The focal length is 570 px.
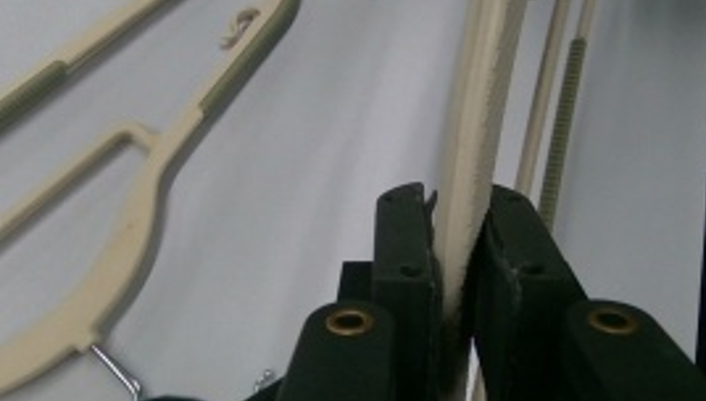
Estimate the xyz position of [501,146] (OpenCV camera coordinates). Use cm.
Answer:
(6.9, -2.5, 25.9)

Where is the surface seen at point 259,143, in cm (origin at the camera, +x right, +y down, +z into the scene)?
(-4.3, -2.7, 27.2)

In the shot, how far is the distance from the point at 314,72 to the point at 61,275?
5.76 inches

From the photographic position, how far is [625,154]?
251mm

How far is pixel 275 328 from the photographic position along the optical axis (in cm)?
23.2

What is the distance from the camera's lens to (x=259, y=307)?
0.236 metres

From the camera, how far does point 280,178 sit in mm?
262

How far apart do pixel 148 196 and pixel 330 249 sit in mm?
84

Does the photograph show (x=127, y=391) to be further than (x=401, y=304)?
Yes

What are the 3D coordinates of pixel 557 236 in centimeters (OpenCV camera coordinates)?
(8.7, 1.5, 23.8)

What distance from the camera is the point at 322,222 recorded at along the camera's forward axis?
0.251m

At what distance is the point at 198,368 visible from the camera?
0.746ft

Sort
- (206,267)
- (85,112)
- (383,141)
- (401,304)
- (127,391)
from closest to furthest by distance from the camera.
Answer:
(401,304)
(127,391)
(206,267)
(383,141)
(85,112)

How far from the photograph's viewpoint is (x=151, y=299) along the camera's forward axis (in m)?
0.242

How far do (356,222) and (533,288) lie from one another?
0.584 ft

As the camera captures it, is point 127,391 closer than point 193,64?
Yes

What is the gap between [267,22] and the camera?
0.299 metres

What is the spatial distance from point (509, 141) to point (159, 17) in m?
0.197

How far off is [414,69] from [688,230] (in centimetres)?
14.5

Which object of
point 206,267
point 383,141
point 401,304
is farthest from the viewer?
point 383,141

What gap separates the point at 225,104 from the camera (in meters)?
0.283

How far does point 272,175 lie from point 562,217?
0.426 feet

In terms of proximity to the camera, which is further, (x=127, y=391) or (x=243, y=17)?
(x=243, y=17)
